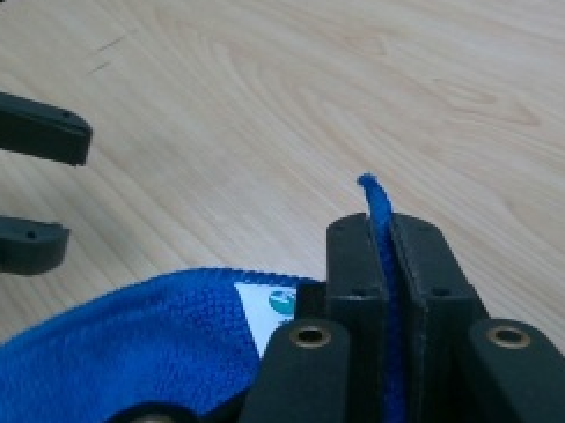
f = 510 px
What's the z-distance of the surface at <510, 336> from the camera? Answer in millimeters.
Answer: around 65 mm
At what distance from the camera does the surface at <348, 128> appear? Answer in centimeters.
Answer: around 25.7 cm
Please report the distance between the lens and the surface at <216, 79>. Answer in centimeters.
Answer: around 30.9 cm
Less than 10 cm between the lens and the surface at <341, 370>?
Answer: yes
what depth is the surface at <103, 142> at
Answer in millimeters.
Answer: around 294 mm
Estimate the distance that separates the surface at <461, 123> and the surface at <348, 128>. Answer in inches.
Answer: around 2.2 in
